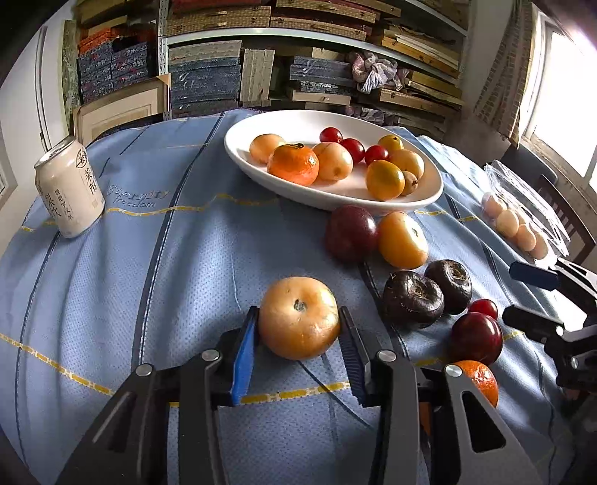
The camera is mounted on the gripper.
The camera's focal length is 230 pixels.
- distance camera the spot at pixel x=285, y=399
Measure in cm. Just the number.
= 10
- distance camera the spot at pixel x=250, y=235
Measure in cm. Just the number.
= 17
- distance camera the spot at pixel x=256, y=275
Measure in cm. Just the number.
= 15
